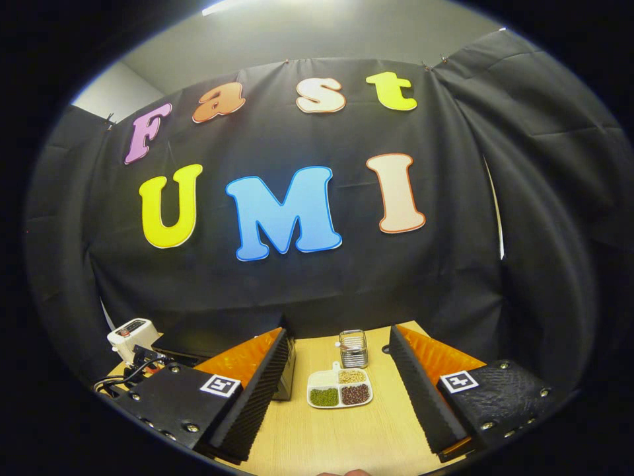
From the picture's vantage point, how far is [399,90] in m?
0.597

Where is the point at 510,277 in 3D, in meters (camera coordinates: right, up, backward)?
(0.718, -0.166, -0.525)

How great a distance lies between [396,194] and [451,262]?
344 millimetres

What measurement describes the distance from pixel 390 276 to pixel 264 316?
1.381ft

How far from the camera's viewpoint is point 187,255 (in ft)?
2.051

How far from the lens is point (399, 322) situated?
2.242ft

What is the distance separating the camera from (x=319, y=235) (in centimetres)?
63.0

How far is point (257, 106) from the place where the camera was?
59.2 cm

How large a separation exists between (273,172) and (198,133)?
368mm

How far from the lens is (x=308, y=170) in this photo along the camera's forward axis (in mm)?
613

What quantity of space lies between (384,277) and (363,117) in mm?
626

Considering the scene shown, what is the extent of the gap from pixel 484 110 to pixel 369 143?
0.515 m

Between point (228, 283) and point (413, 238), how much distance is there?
629 millimetres

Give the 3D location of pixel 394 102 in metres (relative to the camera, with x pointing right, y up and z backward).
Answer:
(0.276, 0.586, -0.601)

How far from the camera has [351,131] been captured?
23.93 inches

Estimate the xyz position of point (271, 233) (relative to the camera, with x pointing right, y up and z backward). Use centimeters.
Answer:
(-13.8, 1.5, -62.5)

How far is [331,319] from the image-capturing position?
0.671 m

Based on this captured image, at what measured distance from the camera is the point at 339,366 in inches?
19.19
